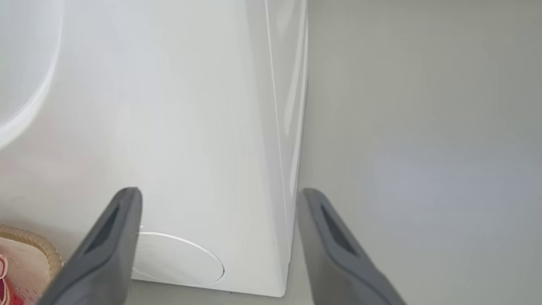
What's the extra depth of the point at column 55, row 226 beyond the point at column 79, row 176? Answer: approximately 6.6 cm
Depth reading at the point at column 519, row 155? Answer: approximately 51.0 cm
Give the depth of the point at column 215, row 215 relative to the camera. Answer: approximately 28.3 cm
